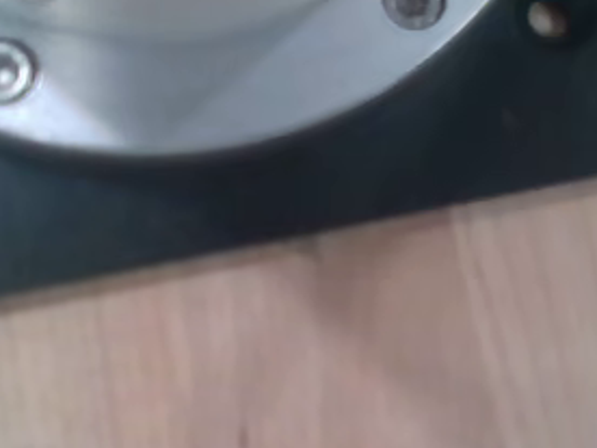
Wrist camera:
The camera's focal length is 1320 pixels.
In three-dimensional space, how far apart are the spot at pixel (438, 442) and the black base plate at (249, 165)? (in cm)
I'd say 4.7 cm.
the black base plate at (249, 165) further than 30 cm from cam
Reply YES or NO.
NO
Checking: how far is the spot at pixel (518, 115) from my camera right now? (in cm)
The camera is 18.1 cm from the spot at pixel (518, 115).
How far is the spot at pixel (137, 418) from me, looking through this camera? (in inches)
It's roughly 7.1 in from the lens.
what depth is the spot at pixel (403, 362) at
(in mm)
Looks like 182 mm.
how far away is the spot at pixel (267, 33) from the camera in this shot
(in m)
Looks like 0.140 m.
